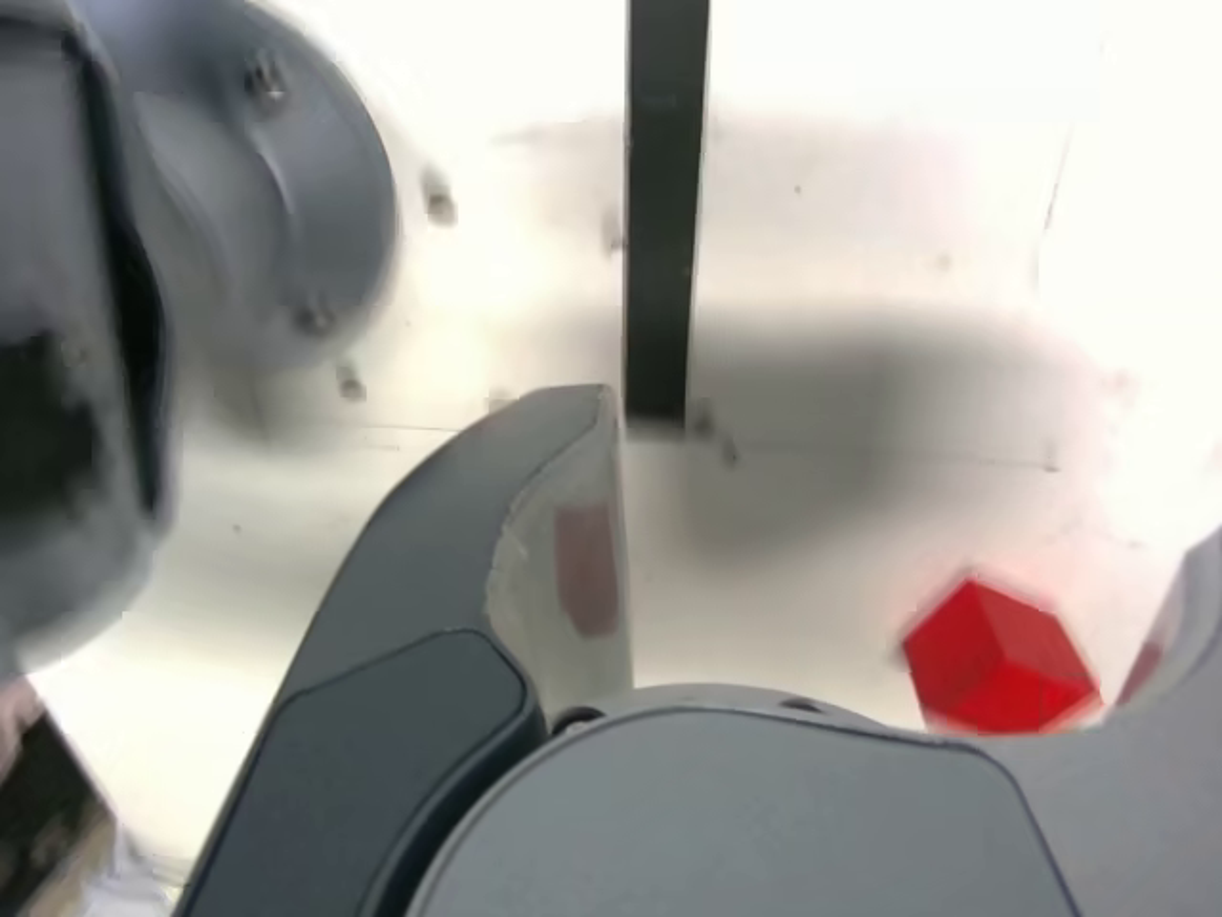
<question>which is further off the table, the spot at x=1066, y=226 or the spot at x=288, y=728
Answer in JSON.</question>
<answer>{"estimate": "spot at x=288, y=728"}</answer>
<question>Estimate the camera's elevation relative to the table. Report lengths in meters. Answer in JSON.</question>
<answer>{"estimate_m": 0.206}</answer>
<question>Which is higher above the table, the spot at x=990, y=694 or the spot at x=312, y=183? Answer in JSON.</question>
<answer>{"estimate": "spot at x=990, y=694"}</answer>
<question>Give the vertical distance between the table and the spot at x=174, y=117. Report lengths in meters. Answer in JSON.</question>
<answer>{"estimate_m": 0.030}</answer>
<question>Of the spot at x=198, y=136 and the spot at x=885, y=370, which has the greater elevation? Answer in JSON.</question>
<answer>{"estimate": "spot at x=198, y=136"}</answer>
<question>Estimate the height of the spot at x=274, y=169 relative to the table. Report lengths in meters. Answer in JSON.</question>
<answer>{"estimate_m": 0.021}</answer>
